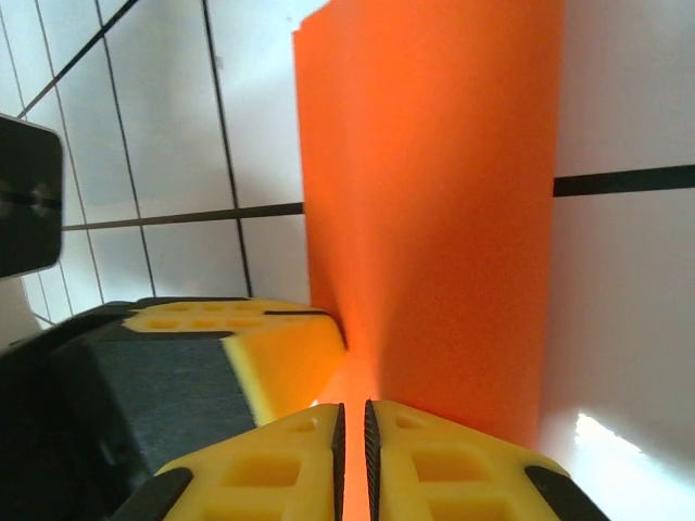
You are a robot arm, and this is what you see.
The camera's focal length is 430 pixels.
Of the spot at pixel <564, 434> and the spot at pixel <181, 35>, the camera is farther from the spot at pixel <181, 35>.
The spot at pixel <95, 232> has a depth from the camera of 11.7 inches.
The estimated depth of the spot at pixel <381, 327> from the camera is 5.0 inches.
The camera is separated from the spot at pixel <339, 323> by 5.6 inches.
The spot at pixel <58, 364> appears at a camera distance of 4.4 inches.
The distance between the lens and the spot at pixel <517, 382> is 4.0 inches.
